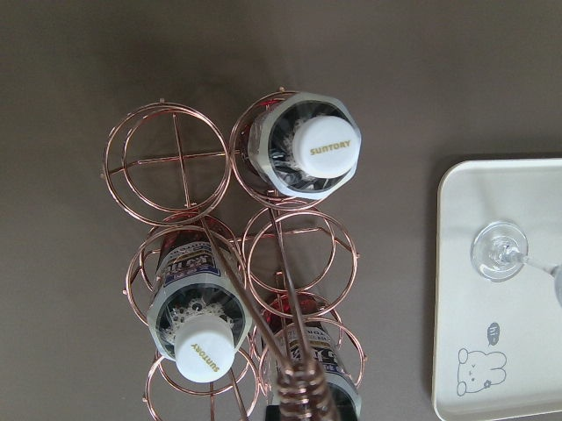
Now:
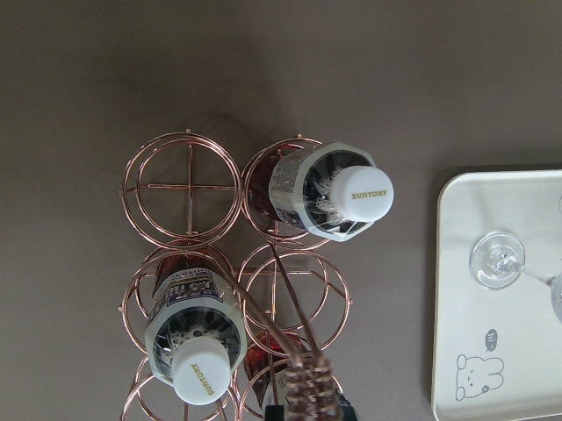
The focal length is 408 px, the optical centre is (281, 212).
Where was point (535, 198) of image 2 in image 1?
[537, 188]
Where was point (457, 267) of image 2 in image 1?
[458, 258]
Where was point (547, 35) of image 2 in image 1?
[549, 20]
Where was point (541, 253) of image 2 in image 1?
[544, 244]
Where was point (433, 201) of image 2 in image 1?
[433, 190]
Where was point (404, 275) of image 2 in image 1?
[404, 266]
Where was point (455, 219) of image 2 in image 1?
[456, 209]
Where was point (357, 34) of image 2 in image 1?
[355, 18]
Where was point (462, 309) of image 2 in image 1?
[463, 301]
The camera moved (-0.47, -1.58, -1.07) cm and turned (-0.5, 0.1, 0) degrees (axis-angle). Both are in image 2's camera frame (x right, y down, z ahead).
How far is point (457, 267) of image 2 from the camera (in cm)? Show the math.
In image 1: (458, 258)
Lens distortion: small
With the camera's turn undone = (458, 258) rotated by (0.5, -0.1, 0) degrees = (457, 254)
Shift in y = 254 − 267 = -13 px
Pixels from centre = 254 − 212 = 42 px
Depth = (focal length × move down − pixels from centre × move ahead) ÷ shift = (408 × (-1.58) − 42 × (-1.07)) ÷ (-13) = (-644.64 − (-44.94)) ÷ (-13) = -599.7 ÷ (-13) = 46.1 cm
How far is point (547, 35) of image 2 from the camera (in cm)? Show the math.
In image 1: (549, 20)
Lens distortion: small
With the camera's turn undone = (549, 20) rotated by (0.5, -0.1, 0) degrees = (549, 16)
Shift in y = 16 − 35 = -19 px
Pixels from centre = 16 − 212 = -196 px
Depth = (focal length × move down − pixels from centre × move ahead) ÷ shift = (408 × (-1.58) − (-196) × (-1.07)) ÷ (-19) = (-644.64 − 209.72) ÷ (-19) = -854.36 ÷ (-19) = 45.0 cm
